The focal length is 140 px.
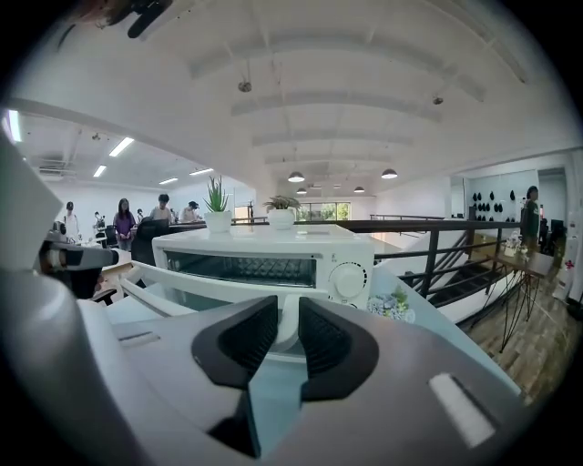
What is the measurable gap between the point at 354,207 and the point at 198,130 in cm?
590.3

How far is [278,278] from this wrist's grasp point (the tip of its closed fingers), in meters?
0.37

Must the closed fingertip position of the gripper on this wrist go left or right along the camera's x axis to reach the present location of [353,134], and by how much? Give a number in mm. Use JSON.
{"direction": "right", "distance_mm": 1830}

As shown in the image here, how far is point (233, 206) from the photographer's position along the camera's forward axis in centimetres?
521.7

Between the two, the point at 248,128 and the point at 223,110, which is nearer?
the point at 223,110

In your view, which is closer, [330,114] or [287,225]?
[287,225]

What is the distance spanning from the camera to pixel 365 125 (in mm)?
2886

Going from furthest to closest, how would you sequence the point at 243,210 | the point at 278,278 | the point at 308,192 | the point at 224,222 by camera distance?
the point at 308,192 > the point at 243,210 > the point at 278,278 > the point at 224,222

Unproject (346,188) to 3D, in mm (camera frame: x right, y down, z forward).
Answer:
(2425, -1807, 5638)

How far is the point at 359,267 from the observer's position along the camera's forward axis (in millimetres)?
168

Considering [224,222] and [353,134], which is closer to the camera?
[224,222]

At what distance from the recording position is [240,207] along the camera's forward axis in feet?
17.01

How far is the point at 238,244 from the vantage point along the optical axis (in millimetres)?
193

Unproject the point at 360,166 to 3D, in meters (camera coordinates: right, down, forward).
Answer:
(2.676, -2.484, 4.714)

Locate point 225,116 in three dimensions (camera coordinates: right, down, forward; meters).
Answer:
(-1.505, -2.589, 2.423)

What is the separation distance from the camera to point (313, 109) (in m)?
2.61

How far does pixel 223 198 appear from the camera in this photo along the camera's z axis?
0.30m

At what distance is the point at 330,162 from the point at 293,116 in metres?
2.31

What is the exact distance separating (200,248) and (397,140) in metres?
5.33

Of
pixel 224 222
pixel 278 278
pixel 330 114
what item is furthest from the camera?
pixel 330 114

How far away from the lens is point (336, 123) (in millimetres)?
2999

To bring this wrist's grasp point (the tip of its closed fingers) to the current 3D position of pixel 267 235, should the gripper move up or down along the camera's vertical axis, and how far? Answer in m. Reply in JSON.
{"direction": "up", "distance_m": 0.044}

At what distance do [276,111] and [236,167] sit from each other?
1.79m

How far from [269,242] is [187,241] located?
5.99 inches

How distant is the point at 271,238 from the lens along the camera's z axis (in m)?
0.22

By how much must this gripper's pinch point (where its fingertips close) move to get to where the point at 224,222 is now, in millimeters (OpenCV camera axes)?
(-143, -70, 183)

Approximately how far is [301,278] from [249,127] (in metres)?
4.13
